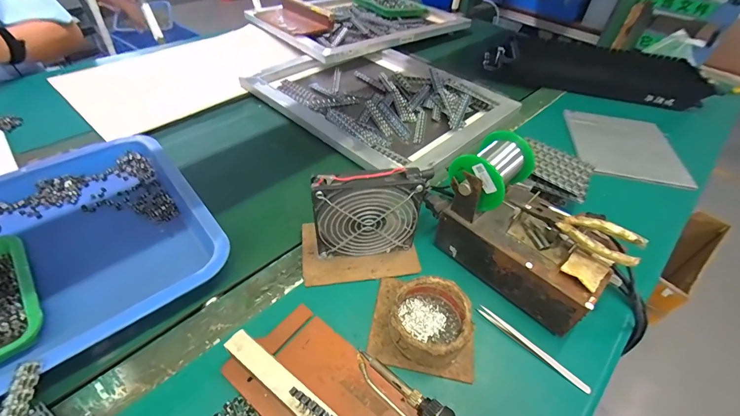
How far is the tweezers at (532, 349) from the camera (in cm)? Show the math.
Edges: (479, 307), (591, 392)
Actual size across the line of sight ≈ 15.1 cm
Size in pixels = √((591 − 479)² + (392 − 307)²) = 141 px
Focal length ≈ 340 px
Depth = focal length × actual size / size in pixels = 340 × 15.1 / 141 = 36.4 cm
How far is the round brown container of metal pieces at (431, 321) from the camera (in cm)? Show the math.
Edges: (431, 276), (431, 367)
Actual size across the line of sight ≈ 9.5 cm
Size in pixels = 367 − 276 = 91 px
Depth = focal length × actual size / size in pixels = 340 × 9.5 / 91 = 35.5 cm
